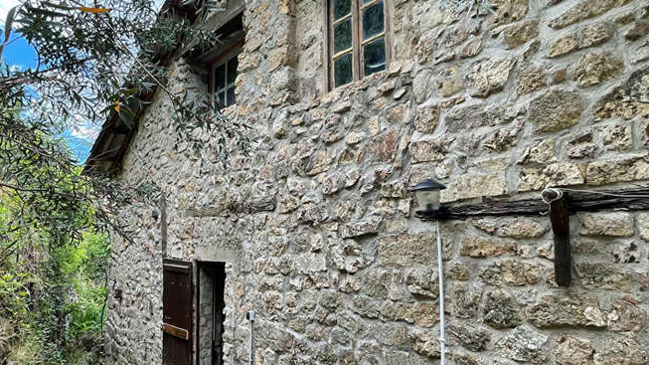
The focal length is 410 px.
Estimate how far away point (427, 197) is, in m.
2.265
